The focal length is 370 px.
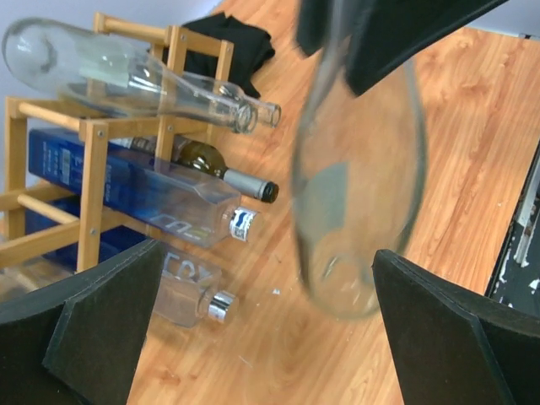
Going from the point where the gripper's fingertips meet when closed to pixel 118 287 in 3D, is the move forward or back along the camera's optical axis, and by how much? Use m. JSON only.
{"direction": "back", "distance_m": 0.042}

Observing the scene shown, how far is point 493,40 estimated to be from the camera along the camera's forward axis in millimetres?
663

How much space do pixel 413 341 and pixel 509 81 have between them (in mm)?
669

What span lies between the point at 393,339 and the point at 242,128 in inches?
10.46

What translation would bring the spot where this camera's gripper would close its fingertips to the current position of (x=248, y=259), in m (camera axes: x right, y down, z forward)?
(-0.029, 0.060, 0.359)

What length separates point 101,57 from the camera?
0.380m

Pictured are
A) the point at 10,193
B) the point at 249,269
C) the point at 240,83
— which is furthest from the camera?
the point at 240,83

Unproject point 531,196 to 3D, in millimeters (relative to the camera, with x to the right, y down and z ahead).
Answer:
(361, -9, 499)

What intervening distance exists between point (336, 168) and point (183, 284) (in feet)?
0.915

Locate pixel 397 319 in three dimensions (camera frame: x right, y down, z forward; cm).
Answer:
(4.1, 3.8, 11.7)

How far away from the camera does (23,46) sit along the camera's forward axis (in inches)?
15.29

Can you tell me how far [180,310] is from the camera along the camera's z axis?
0.402 meters

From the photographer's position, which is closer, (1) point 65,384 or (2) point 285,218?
(1) point 65,384

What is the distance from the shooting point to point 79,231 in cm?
37.3

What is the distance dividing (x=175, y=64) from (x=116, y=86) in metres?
0.073

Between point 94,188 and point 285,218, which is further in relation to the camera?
point 285,218

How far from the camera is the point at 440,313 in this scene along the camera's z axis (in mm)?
89

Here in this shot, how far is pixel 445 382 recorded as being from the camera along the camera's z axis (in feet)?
0.280

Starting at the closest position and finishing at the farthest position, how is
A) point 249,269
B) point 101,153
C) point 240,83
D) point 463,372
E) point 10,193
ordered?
point 463,372
point 101,153
point 10,193
point 249,269
point 240,83

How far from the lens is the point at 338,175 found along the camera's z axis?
7.14 inches

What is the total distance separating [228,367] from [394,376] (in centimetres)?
19.4

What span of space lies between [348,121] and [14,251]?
0.307 metres

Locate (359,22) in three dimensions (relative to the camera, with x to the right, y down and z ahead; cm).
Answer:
(3.1, -6.3, 12.8)

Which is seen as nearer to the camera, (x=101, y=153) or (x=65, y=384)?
(x=65, y=384)

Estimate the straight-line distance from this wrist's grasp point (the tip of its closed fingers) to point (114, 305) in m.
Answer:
0.063

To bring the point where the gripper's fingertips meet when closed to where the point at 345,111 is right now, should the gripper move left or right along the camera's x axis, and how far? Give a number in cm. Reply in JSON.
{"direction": "right", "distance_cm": 3.5}

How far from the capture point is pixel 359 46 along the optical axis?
0.129 meters
